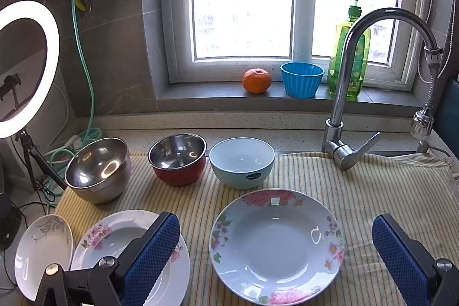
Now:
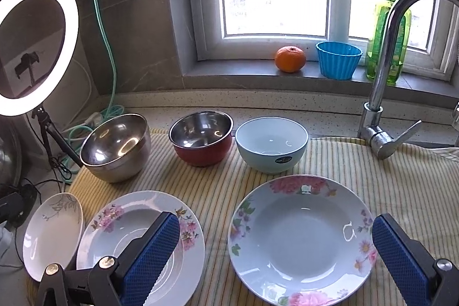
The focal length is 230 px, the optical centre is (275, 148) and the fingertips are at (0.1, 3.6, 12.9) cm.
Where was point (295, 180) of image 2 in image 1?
[265, 193]
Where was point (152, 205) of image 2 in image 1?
[138, 222]
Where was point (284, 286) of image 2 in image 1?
[262, 287]
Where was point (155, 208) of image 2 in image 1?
[141, 225]
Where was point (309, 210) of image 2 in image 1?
[279, 220]
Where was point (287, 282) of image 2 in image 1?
[264, 283]
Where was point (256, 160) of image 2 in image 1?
[229, 177]
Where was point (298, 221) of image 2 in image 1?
[270, 229]
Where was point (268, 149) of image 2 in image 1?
[240, 167]
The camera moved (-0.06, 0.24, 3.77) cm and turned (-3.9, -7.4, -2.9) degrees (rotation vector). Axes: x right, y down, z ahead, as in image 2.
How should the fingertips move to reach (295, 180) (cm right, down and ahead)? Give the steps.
Same point in image 1: (265, 193)
Lens distortion: small
Without the rotation = (265, 193) rotated by (3.9, 7.4, 2.9) degrees = (293, 177)
Disparity in y = 177 - 180 = -3 px, too small to triangulate
Estimated depth ≈ 31.3 cm
Right of the camera = (x - centre x) · depth / focal length = (295 - 275) · 31.3 / 230 = 2.7 cm
Down from the camera = (y - centre y) · depth / focal length = (180 - 148) · 31.3 / 230 = 4.4 cm
Offset = (right, down, depth) - fingertips = (2.7, 4.4, 31.3) - (0.1, 3.6, 12.9) = (2.6, 0.8, 18.4) cm
Between the fingers? no
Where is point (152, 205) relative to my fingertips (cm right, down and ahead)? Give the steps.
Same point in image 1: (138, 222)
Lens distortion: too large to triangulate
Estimated depth ≈ 29.1 cm
Right of the camera ≈ -17.7 cm
Down from the camera ≈ 8.2 cm
Offset = (right, down, depth) - fingertips = (-17.7, 8.2, 29.1) - (0.1, 3.6, 12.9) = (-17.8, 4.6, 16.2) cm
Between the fingers? no
